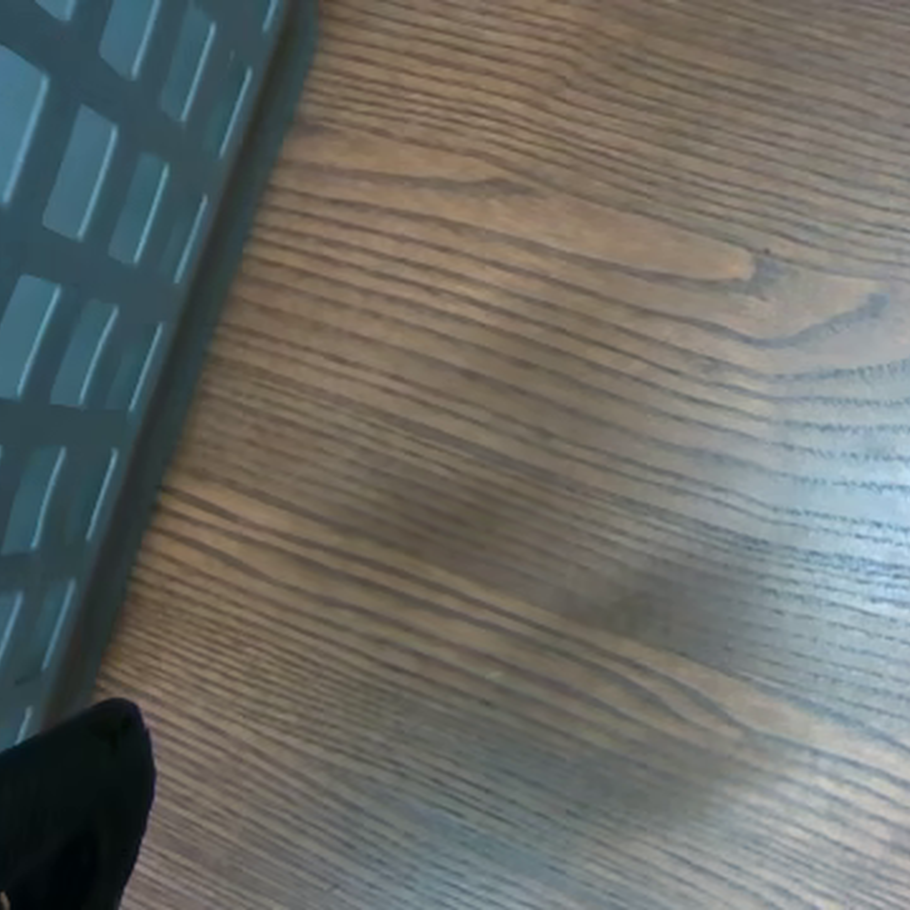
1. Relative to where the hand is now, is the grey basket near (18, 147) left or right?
Left.
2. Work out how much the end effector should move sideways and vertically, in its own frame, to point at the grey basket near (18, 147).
0.102 m to the left; 0.057 m up.
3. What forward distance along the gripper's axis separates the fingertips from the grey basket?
About 0.090 m.
